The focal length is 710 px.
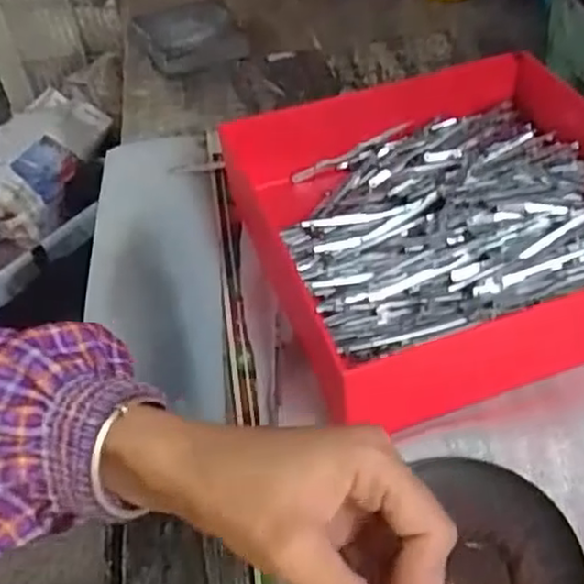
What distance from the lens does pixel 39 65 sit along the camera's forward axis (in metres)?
1.338

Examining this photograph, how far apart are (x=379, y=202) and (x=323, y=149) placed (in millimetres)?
69

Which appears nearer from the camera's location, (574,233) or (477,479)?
(477,479)

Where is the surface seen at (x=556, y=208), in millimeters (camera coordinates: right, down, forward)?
(180, -57, 469)

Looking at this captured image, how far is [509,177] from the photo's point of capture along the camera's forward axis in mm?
489

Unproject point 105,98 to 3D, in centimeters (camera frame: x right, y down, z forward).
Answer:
(-30.9, -32.4, 122.1)

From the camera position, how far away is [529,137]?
530 millimetres

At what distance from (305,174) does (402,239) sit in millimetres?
126

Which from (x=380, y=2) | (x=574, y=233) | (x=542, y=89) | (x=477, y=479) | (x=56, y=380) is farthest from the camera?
(x=380, y=2)

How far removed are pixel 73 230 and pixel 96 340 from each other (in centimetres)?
73.3

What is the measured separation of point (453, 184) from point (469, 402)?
17.5cm

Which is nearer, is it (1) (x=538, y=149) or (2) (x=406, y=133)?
(1) (x=538, y=149)

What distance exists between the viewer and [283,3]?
0.920m

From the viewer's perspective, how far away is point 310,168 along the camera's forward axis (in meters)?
0.577

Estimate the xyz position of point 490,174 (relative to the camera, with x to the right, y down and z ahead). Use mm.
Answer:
(143, -84, 501)

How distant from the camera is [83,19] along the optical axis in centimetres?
130.0

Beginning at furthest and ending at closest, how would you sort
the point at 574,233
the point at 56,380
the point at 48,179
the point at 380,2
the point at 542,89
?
1. the point at 48,179
2. the point at 380,2
3. the point at 542,89
4. the point at 574,233
5. the point at 56,380

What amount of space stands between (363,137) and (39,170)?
661mm

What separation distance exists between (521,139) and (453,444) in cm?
26.5

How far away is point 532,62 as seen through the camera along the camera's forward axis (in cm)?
57.1

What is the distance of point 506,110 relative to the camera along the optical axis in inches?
22.63

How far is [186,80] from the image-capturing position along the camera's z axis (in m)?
0.728

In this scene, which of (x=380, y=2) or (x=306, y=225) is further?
(x=380, y=2)
